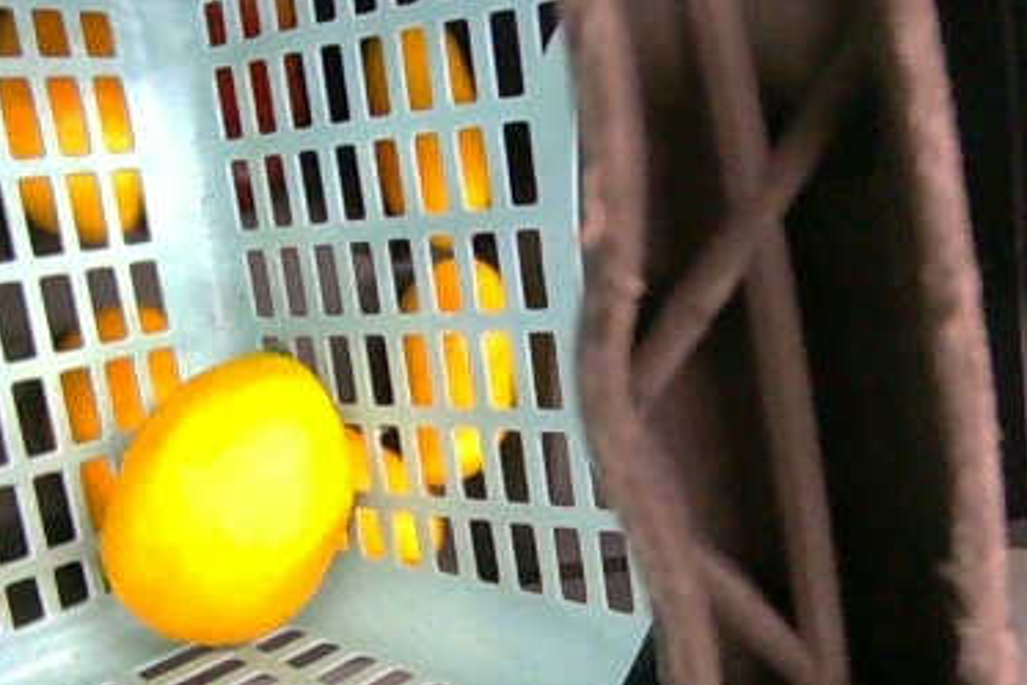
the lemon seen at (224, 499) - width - 6 centimetres
